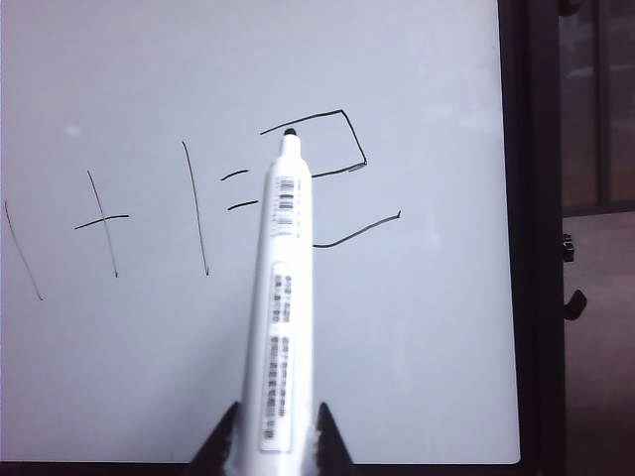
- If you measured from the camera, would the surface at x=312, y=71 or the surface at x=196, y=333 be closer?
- Between the surface at x=312, y=71 and the surface at x=196, y=333, the one that comes first in depth is the surface at x=312, y=71.
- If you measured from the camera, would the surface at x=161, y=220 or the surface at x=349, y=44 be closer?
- Between the surface at x=161, y=220 and the surface at x=349, y=44, the one that comes first in depth is the surface at x=349, y=44.
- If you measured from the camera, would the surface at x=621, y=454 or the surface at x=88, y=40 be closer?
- Between the surface at x=621, y=454 and the surface at x=88, y=40, the one that comes first in depth is the surface at x=88, y=40.
